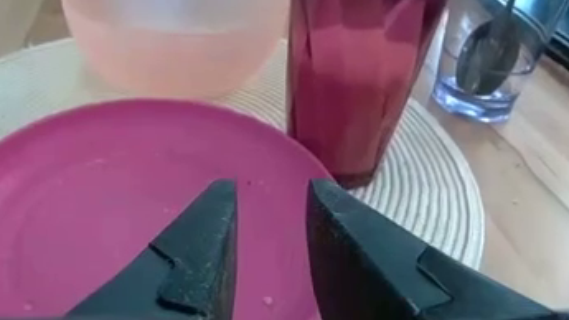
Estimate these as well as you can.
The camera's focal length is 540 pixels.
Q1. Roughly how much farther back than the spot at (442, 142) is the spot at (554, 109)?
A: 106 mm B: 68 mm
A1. B

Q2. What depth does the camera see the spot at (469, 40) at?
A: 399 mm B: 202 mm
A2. A

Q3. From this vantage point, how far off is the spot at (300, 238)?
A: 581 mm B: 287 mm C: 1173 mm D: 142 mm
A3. B

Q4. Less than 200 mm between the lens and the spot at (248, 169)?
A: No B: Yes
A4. A

